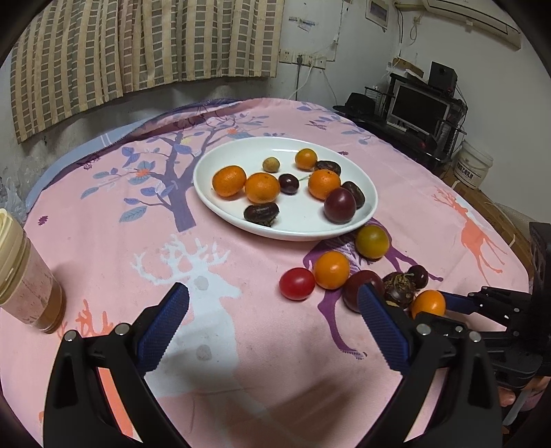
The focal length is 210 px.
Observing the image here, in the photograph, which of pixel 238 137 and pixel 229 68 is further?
pixel 229 68

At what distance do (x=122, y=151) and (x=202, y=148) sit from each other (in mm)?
188

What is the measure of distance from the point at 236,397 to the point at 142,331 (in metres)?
0.10

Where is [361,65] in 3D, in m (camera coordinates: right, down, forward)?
(0.635, -1.155, 1.090)

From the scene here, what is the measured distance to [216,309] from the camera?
0.551 ft

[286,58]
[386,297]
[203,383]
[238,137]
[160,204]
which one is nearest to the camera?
[203,383]

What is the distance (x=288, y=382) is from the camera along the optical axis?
129mm

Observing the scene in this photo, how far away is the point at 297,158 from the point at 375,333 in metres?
0.30

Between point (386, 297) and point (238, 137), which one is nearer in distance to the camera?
point (386, 297)

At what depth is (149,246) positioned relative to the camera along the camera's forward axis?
0.677 ft

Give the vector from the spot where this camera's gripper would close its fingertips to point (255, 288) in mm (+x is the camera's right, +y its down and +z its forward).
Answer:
(-15, 22, 57)

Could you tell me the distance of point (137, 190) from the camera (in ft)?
0.91

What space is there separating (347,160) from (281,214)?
0.17 m

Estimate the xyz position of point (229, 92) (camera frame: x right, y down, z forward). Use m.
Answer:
(-0.227, -0.714, 0.946)

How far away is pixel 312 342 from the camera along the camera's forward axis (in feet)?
0.51

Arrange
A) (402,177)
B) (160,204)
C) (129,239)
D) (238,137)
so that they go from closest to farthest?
(129,239)
(160,204)
(402,177)
(238,137)

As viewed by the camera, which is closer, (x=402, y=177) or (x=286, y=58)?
(x=402, y=177)

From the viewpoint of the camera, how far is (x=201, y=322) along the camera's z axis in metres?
0.16

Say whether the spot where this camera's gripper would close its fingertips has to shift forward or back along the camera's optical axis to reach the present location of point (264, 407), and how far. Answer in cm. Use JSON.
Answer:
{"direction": "back", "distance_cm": 1.8}

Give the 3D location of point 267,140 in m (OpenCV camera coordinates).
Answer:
(-0.010, -0.159, 0.367)

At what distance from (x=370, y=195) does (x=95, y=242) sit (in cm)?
37.1

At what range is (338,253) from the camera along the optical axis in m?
0.19

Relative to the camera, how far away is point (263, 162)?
318 millimetres

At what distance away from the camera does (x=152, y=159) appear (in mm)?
342

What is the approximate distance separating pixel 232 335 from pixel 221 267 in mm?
70

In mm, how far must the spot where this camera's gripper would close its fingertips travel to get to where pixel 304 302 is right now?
69

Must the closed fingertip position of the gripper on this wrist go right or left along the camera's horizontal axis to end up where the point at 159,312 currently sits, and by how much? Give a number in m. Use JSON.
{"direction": "left", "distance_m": 0.050}
